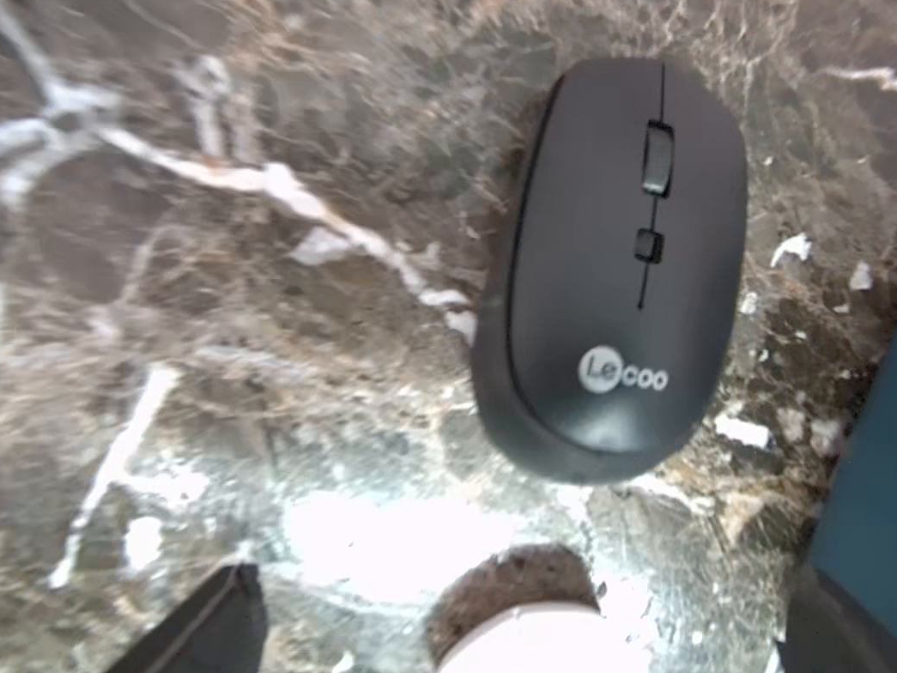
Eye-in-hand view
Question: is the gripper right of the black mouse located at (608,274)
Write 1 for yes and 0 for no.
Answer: 0

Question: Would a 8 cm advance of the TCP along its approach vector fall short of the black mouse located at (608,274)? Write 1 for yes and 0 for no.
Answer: 0

